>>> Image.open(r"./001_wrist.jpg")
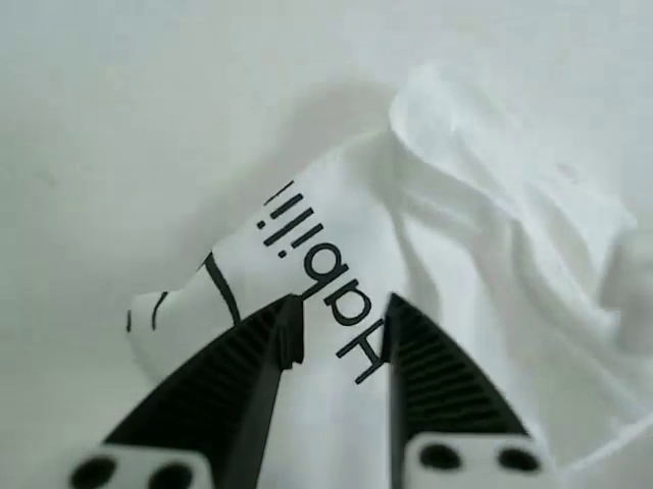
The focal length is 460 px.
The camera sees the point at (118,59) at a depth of seven inches.
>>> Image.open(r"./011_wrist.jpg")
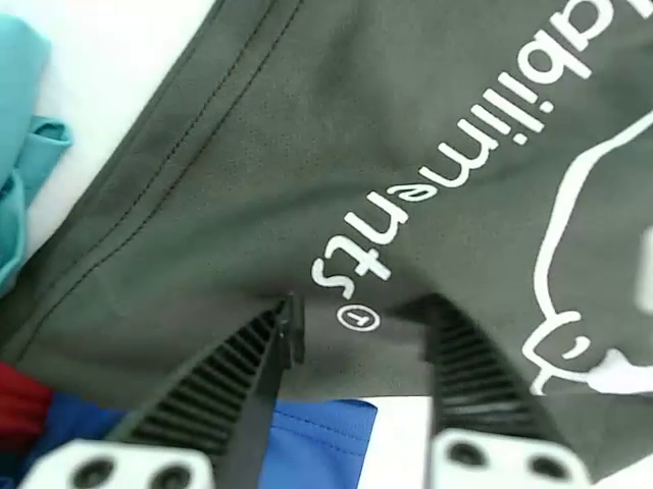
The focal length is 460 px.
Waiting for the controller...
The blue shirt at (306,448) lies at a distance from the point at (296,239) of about three inches.
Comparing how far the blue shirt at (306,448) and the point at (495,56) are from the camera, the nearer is the point at (495,56).
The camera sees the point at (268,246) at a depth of five inches.
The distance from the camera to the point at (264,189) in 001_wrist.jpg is seven inches.
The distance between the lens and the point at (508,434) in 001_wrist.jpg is three inches.
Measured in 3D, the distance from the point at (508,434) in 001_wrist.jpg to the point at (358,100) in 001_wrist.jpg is five inches.
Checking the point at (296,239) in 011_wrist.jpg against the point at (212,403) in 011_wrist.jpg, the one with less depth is the point at (212,403) in 011_wrist.jpg.
